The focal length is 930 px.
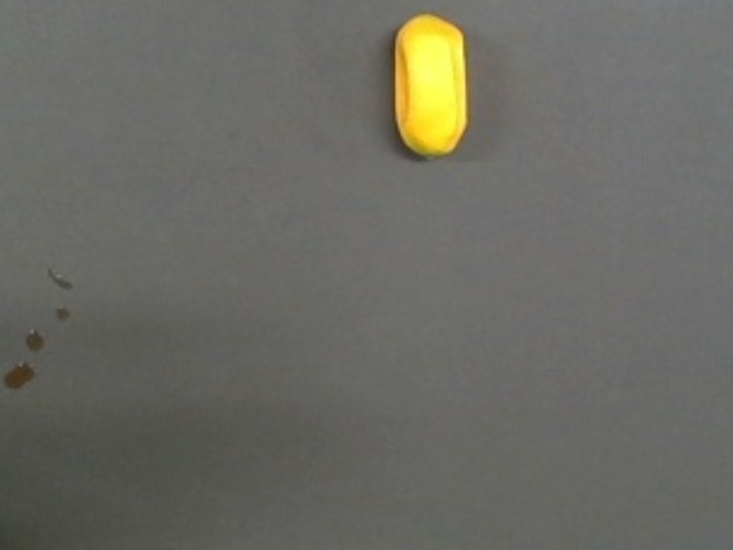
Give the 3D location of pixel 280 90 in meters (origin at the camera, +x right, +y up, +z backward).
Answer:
(-0.053, 0.116, -0.584)

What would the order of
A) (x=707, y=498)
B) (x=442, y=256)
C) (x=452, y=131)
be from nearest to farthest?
(x=452, y=131) → (x=442, y=256) → (x=707, y=498)

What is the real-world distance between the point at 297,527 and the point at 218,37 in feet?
1.11

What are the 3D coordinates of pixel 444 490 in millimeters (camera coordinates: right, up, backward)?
(55, -151, -653)

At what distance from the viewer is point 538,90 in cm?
58.5

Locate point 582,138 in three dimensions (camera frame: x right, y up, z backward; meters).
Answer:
(0.139, 0.088, -0.593)

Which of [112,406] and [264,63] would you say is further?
[112,406]

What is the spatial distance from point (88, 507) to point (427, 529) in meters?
0.24

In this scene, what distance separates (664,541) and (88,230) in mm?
456

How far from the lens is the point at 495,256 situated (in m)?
0.61

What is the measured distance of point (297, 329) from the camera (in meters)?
0.62

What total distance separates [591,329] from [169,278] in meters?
0.28

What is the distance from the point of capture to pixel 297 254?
2.002ft

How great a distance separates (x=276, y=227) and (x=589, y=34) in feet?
0.77

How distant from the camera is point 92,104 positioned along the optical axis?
23.07 inches

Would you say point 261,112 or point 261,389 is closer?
point 261,112

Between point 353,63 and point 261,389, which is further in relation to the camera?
point 261,389

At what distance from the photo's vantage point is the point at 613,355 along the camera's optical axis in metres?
0.63

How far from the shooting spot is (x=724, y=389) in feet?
2.09

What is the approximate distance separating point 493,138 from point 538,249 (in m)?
0.08

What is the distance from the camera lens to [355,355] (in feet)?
2.06

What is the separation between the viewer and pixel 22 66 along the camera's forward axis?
58.0cm

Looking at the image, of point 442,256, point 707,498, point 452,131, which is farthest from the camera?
point 707,498
